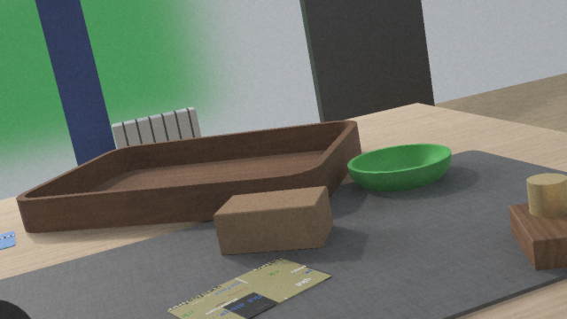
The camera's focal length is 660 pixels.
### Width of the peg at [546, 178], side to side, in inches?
0.9

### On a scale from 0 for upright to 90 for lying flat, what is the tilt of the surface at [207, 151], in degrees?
0

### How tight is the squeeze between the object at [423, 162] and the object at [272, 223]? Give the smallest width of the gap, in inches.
2.5

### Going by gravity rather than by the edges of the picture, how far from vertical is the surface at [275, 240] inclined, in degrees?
0

